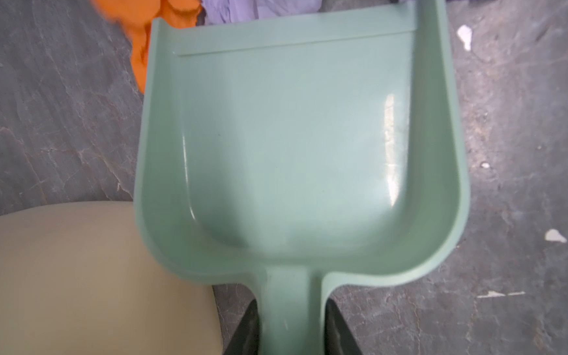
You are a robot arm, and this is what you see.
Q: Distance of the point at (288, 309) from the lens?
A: about 8.2 centimeters
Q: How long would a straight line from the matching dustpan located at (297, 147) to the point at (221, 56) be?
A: about 6.4 centimeters
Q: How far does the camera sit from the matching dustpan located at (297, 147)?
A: about 11.9 centimeters
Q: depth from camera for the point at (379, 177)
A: about 11.2 centimeters
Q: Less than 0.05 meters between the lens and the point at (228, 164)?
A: no
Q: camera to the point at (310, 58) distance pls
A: about 11.6 centimeters
